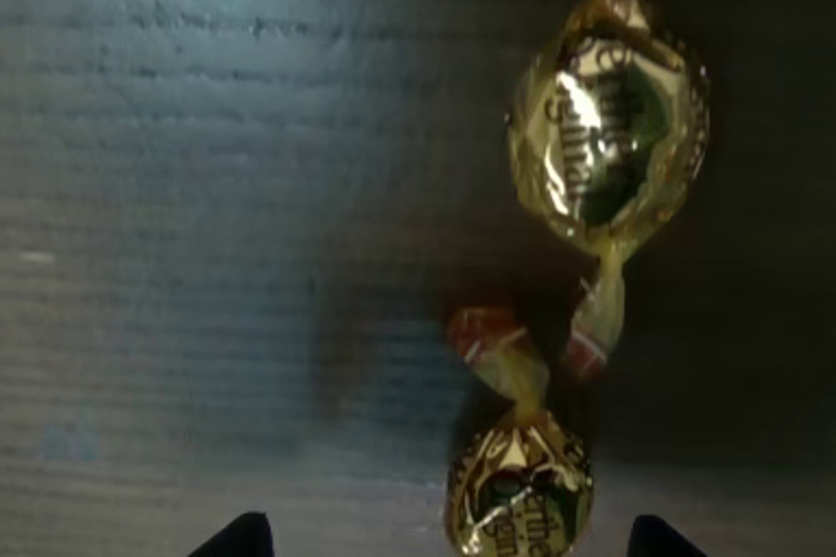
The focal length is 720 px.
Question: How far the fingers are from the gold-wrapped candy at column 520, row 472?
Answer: 1.1 cm.

